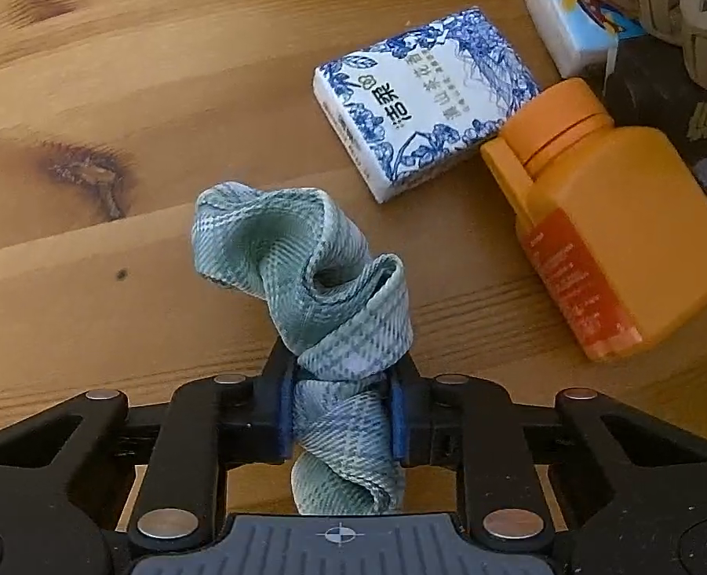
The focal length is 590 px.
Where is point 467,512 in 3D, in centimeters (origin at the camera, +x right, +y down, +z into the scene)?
(1.4, 2.9, 6.9)

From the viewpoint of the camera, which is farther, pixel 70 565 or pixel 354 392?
pixel 354 392

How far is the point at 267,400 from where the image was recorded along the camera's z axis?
0.11m

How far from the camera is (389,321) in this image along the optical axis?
120 mm

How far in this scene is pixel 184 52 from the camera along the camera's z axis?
20.3 cm

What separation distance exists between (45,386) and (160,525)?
13.1 cm

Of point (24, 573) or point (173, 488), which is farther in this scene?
point (173, 488)

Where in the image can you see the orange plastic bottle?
(603, 217)

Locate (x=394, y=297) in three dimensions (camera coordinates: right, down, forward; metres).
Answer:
(0.008, 0.002, 0.121)

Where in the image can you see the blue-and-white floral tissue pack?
(423, 100)

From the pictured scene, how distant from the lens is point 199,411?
0.307 feet

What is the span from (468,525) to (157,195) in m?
0.16

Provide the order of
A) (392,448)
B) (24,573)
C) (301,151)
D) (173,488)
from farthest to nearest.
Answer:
1. (301,151)
2. (392,448)
3. (173,488)
4. (24,573)

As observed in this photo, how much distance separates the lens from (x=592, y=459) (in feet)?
0.26

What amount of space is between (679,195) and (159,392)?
0.17 meters

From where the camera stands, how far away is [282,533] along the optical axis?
0.213ft

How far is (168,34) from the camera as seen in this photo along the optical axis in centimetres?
20.5

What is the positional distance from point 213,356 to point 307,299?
68 millimetres

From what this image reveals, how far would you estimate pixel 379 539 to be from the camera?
0.210 ft
